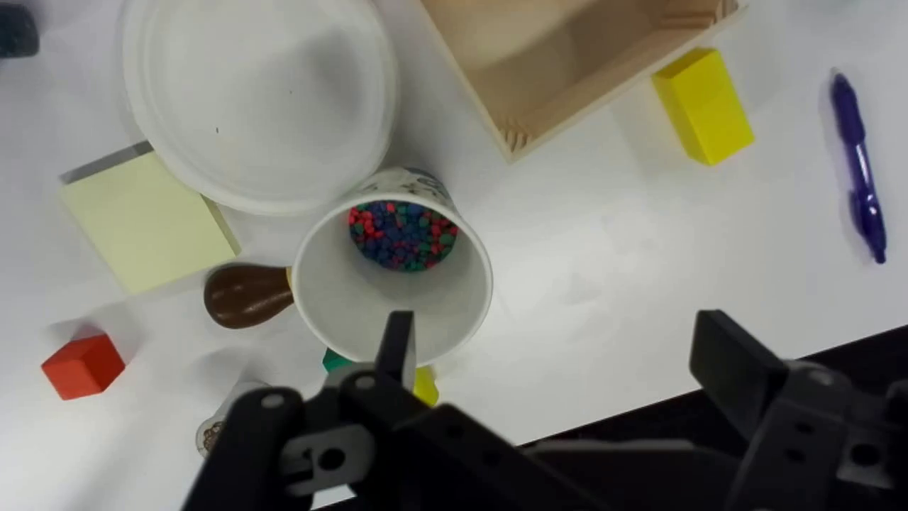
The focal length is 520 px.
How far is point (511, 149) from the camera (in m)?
0.252
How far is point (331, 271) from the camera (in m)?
0.258
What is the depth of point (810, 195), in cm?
33.8
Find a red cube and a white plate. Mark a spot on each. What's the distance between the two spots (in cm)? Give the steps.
Red cube: pixel (83, 367), depth ≈ 33.3 cm
White plate: pixel (263, 87), depth ≈ 29.3 cm
Gap across the image ≈ 21.1 cm
Depth gap = 33.3 − 29.3 = 4.0 cm
Straight-line distance = √(gap across the image² + depth gap²) = √(21.1² + 4.0²) = 21.5 cm
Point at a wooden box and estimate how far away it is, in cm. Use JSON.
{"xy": [547, 55], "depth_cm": 29.2}
